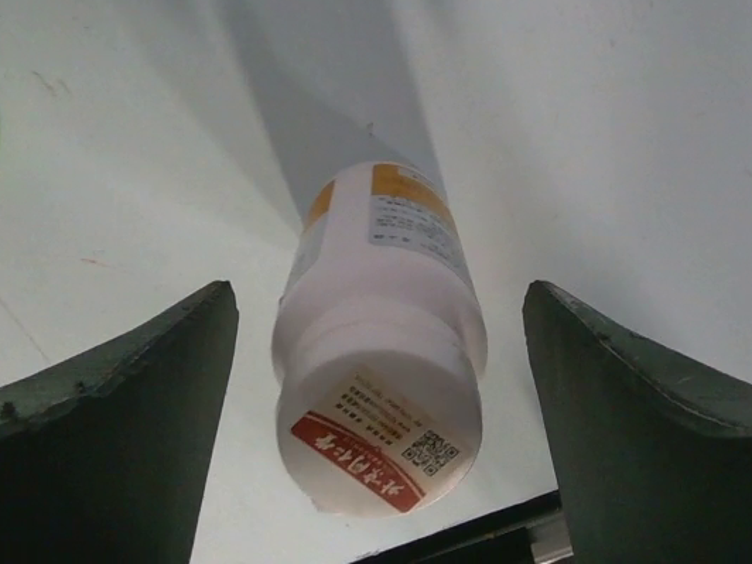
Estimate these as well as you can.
Width of the white pill bottle please.
A: 44 mm B: 13 mm C: 7 mm D: 24 mm
A
